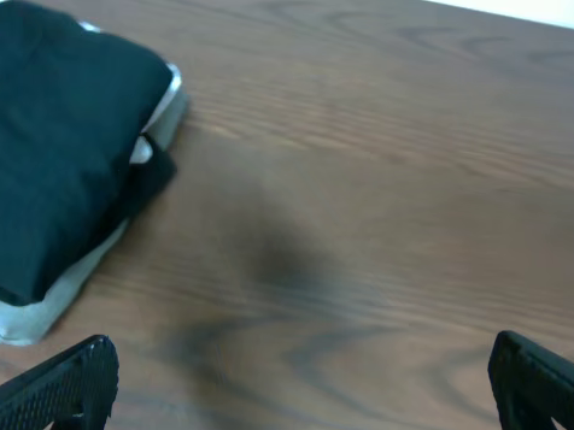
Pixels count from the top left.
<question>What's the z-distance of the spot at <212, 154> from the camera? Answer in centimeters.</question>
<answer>Roughly 39.6 cm</answer>
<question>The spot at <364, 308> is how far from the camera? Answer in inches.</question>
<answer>Roughly 13.0 in</answer>
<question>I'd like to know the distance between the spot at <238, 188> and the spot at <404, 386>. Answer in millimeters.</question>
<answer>Roughly 224 mm</answer>
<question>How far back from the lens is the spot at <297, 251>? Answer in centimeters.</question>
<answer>Roughly 35.1 cm</answer>
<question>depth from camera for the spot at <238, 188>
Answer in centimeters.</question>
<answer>Roughly 37.8 cm</answer>
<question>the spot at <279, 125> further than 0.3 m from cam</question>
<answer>Yes</answer>
